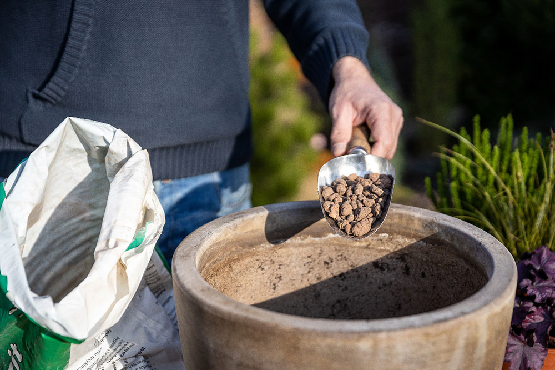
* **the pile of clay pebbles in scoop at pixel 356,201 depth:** 91.4 cm.
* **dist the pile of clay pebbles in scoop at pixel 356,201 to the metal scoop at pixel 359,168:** 8.4 cm.
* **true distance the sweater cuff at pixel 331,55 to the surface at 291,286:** 36.1 cm.
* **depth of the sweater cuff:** 109.9 cm.
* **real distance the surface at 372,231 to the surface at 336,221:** 4.2 cm.
